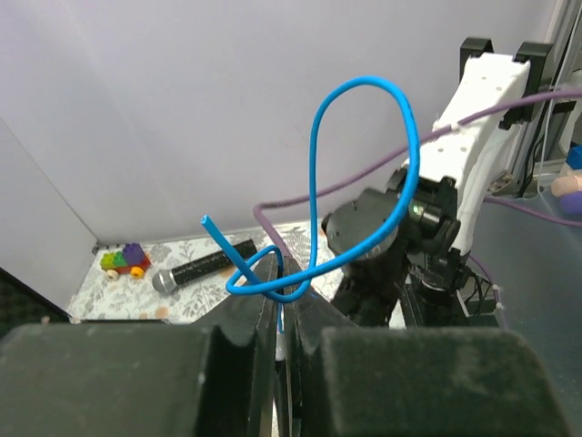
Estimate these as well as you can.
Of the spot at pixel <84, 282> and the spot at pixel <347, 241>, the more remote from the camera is the spot at pixel <84, 282>.
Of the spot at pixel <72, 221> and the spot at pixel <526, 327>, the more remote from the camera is the spot at pixel <72, 221>.
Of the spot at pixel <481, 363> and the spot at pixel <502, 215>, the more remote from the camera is the spot at pixel <502, 215>.
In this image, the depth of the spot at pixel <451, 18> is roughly 59cm.
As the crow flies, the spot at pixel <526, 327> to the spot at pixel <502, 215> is 27cm.
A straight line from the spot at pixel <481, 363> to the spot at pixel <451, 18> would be 71cm long.
